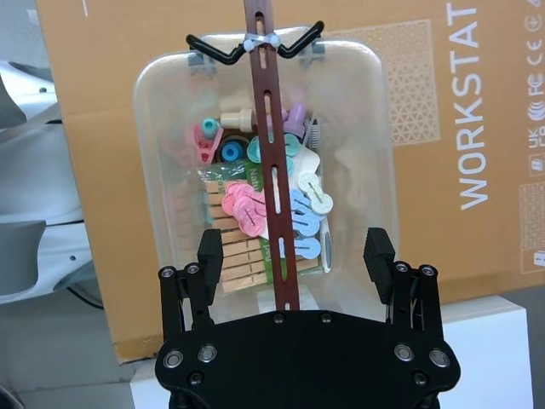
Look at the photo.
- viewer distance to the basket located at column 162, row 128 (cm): 27.0
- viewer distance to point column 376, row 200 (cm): 28.0
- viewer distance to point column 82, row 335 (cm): 93.8
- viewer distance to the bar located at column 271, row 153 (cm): 23.7
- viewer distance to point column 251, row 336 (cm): 11.4
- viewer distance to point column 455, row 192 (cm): 44.1
